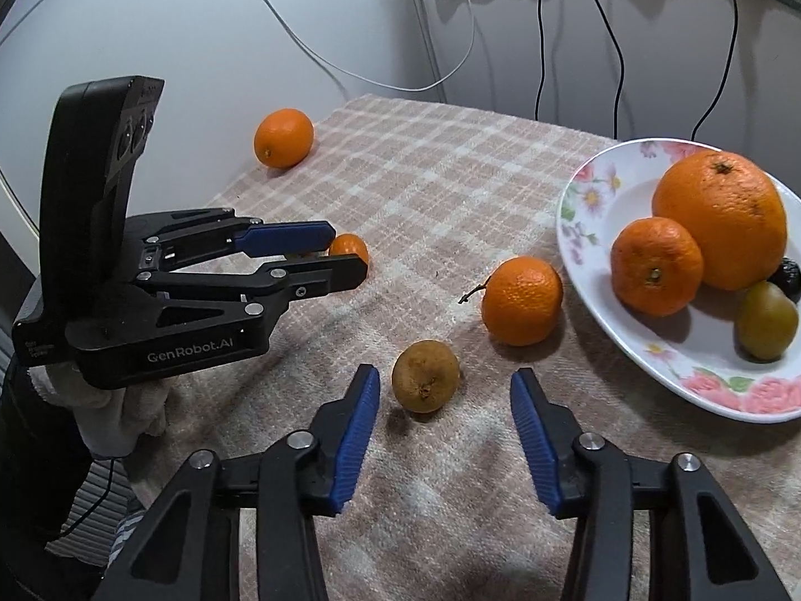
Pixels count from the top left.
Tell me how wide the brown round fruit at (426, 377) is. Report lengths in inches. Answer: Approx. 1.1 inches.
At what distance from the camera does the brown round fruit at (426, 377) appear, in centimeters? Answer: Approx. 12.6 centimeters.
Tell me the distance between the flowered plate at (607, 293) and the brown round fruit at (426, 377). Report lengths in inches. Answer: Approx. 3.1 inches.
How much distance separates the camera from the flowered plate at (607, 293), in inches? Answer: Approx. 5.0 inches.
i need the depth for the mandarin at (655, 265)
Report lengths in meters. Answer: Approx. 0.104 meters.
